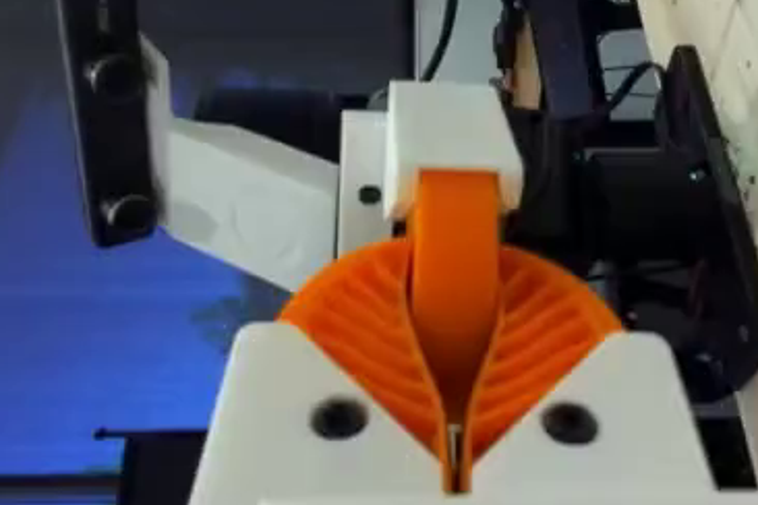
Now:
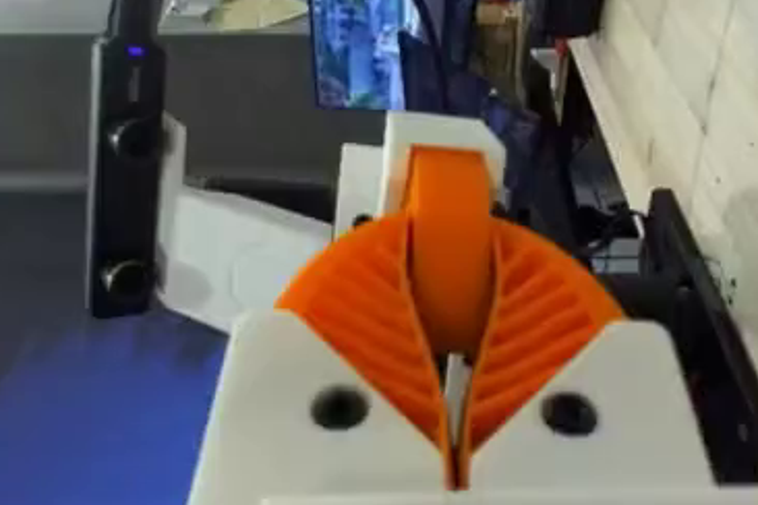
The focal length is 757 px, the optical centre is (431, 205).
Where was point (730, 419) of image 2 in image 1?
[731, 315]
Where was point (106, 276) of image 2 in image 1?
[107, 210]
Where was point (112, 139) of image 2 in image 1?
[89, 76]
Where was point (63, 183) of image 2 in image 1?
out of view
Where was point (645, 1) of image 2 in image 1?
out of view
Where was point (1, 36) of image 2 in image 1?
out of view
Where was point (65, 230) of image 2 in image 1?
out of view
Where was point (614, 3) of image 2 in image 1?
out of view
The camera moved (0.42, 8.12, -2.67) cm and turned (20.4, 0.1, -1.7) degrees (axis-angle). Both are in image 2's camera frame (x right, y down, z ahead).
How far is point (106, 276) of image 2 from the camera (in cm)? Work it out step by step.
Match in image 1: (107, 210)
Lens distortion: small
With the camera's turn undone = (107, 210) rotated by (-20.4, -0.1, 1.7) degrees = (79, 482)
Parallax in y = 482 − 276 = 206 px
Pixels from centre = 482 − 205 = 277 px
Depth = (focal length × move down − pixels from centre × move ahead) / parallax = (757 × 8.12 − 277 × (-2.67)) / 206 = (6146.84 − (-739.59)) / 206 = 6886.43 / 206 = 33.4 cm
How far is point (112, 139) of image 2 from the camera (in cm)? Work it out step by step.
Match in image 1: (89, 76)
Lens distortion: small
With the camera's turn undone = (89, 76) rotated by (-20.4, -0.1, 1.7) degrees = (87, 338)
Parallax in y = 338 − 139 = 199 px
Pixels from centre = 338 − 205 = 133 px
Depth = (focal length × move down − pixels from centre × move ahead) / parallax = (757 × 8.12 − 133 × (-2.67)) / 199 = (6146.84 − (-355.11)) / 199 = 6501.95 / 199 = 32.7 cm
